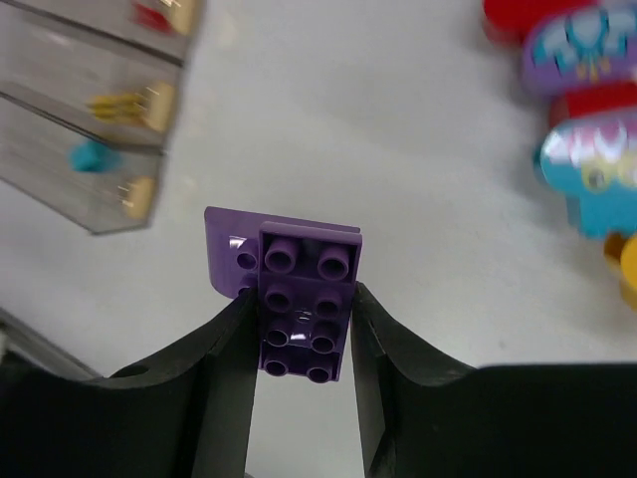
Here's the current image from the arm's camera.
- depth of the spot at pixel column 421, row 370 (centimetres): 7.0
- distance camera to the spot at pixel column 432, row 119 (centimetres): 28.1
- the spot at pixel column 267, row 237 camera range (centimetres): 12.4
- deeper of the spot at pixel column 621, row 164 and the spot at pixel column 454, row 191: spot at pixel column 454, row 191
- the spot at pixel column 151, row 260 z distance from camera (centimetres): 39.9
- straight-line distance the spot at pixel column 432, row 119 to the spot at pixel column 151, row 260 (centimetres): 29.8
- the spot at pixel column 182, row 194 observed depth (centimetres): 37.2
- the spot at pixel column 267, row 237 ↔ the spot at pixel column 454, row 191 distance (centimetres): 19.8
